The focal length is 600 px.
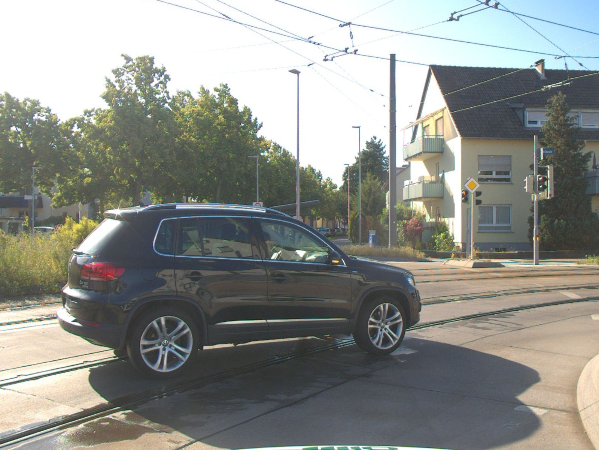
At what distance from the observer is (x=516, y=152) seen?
1399 inches

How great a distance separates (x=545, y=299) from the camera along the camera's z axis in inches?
469

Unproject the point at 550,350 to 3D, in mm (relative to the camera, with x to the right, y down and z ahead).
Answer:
(3108, 1472, 7391)

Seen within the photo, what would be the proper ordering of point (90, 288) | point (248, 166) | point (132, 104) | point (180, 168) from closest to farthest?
point (90, 288) < point (132, 104) < point (180, 168) < point (248, 166)

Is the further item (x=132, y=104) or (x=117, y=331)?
(x=132, y=104)

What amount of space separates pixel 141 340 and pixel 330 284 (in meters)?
2.10

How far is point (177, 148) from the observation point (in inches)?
1848

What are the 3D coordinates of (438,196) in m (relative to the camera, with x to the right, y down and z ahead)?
(8.89, -1.71, 38.44)

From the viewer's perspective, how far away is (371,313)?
697cm

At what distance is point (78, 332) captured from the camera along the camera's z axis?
222 inches

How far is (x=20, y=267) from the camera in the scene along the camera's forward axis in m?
12.6

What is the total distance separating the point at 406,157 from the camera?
42263 mm

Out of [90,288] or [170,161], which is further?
[170,161]

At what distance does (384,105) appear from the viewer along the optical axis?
29.1 meters

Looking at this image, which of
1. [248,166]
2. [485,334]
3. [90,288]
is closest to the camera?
[90,288]

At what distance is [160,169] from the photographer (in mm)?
45190

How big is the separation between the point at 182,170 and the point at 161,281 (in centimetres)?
4262

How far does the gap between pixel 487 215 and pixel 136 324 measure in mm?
32383

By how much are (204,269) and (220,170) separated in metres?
47.2

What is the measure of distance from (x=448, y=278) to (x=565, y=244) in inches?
697

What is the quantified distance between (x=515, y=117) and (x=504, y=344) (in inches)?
1242

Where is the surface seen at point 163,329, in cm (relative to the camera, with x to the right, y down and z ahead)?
(-131, 96, 590)

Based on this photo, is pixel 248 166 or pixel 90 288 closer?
pixel 90 288
